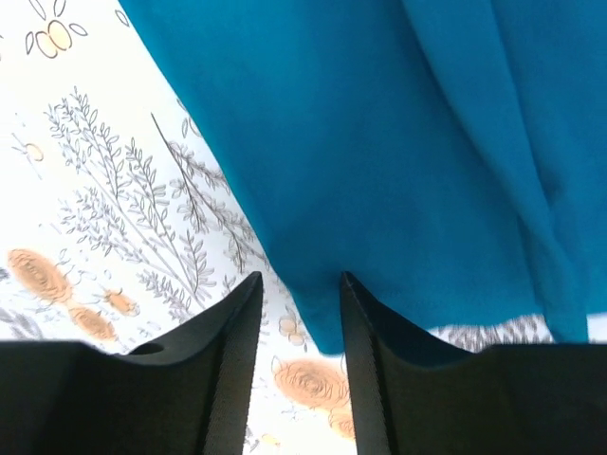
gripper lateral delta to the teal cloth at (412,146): Right: 4 cm
